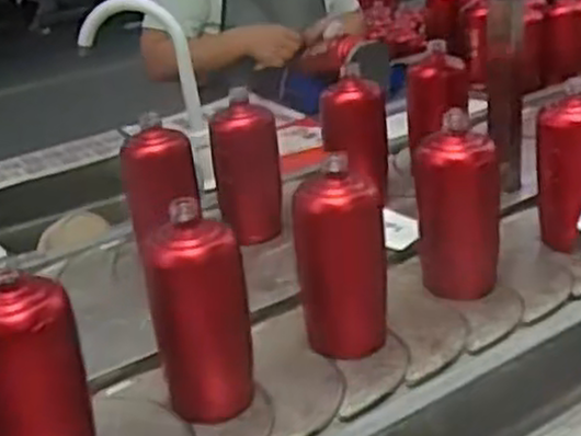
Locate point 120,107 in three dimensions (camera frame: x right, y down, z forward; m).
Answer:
(-0.370, -0.239, 1.778)

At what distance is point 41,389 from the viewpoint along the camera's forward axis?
621mm

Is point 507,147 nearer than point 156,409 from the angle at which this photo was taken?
No

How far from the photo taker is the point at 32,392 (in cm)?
62.0

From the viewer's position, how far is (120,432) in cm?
69.4

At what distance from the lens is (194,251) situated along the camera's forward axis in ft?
2.21

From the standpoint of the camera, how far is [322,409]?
71.9 cm

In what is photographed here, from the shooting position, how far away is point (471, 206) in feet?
2.71

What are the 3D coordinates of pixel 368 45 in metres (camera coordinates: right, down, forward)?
(0.144, -0.318, 1.522)

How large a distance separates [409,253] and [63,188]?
2.249ft

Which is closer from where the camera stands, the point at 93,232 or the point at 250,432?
the point at 250,432

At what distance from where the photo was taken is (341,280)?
77.2cm

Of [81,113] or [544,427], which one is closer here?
[544,427]

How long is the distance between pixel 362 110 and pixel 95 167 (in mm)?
582

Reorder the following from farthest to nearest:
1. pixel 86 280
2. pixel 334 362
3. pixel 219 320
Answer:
pixel 86 280, pixel 334 362, pixel 219 320

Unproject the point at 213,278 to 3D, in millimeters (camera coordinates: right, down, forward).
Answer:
(-63, 49, 675)

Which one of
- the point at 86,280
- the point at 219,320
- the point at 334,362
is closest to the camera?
the point at 219,320

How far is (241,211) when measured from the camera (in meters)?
1.02

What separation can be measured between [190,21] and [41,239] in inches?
29.14

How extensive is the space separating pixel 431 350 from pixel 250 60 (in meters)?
0.99

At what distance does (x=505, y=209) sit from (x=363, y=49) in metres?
0.54

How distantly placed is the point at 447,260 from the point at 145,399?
330mm

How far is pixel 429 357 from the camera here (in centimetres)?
78.0
